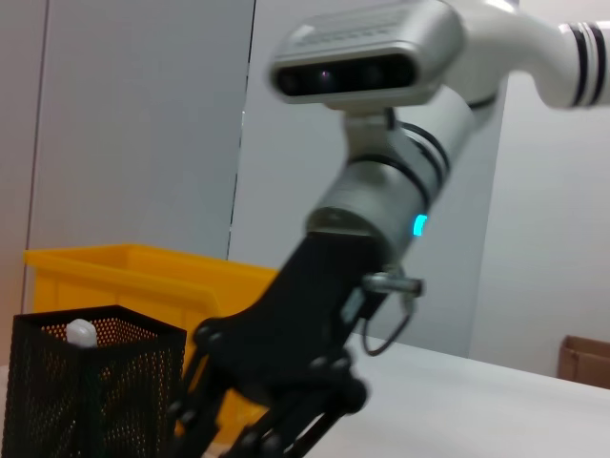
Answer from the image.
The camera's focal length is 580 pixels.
the surface at (88, 206) z-depth ... 63.7 cm.
how much farther the surface at (436, 287) is than the surface at (155, 349) ... 57.8 cm.
line length the surface at (436, 287) to the surface at (283, 30) ... 46.9 cm.
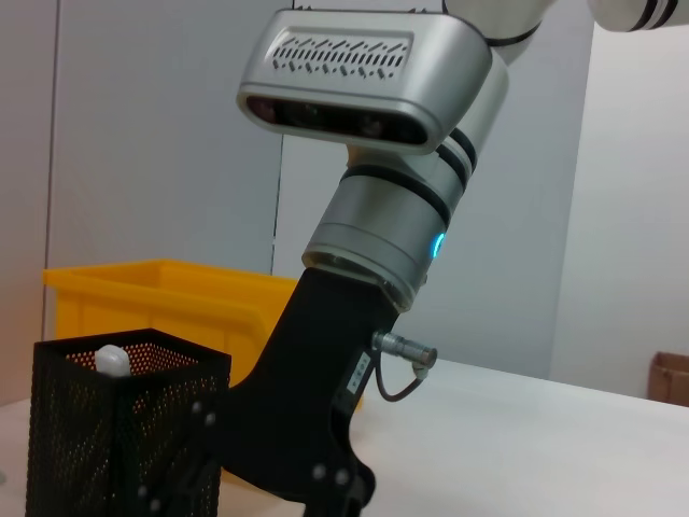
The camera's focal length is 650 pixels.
the surface at (431, 402) z-depth ... 65.4 cm.
how much farther the surface at (385, 435) is than the surface at (326, 419) ... 31.6 cm.
line length the surface at (594, 61) to the surface at (319, 161) ... 199.7 cm.
